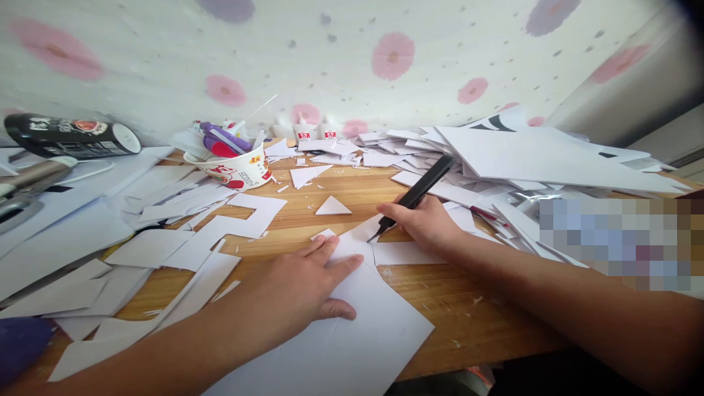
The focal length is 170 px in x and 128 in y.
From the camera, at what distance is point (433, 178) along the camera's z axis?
0.197 metres

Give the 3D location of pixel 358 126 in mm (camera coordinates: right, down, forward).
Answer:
(21, -273, 510)

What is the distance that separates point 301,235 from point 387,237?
12.8cm

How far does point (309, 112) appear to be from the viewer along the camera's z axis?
0.451 metres

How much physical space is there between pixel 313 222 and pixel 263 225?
0.253 ft

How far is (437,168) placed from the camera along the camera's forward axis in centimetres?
19.7

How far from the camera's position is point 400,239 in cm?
25.4

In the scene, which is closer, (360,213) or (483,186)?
(360,213)

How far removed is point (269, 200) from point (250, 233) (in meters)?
0.086

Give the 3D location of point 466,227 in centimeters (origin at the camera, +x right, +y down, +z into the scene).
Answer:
(18.2, 6.7, 27.1)

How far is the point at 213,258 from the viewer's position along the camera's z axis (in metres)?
0.224

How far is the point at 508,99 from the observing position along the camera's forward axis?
0.498m

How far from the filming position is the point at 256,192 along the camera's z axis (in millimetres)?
332

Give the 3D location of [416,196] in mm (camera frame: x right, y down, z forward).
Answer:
(79, 1, 208)

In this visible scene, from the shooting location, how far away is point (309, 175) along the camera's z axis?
15.02 inches

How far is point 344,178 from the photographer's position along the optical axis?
0.378 meters

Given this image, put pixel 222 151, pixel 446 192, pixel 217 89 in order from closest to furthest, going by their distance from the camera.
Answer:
pixel 222 151, pixel 446 192, pixel 217 89

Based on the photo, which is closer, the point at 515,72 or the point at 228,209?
the point at 228,209

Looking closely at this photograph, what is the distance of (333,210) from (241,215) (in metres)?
0.153

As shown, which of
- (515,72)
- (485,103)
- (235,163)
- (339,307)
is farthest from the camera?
(485,103)

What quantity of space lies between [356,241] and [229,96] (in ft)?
1.643

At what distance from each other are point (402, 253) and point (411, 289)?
0.055 meters

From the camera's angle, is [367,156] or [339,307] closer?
[339,307]
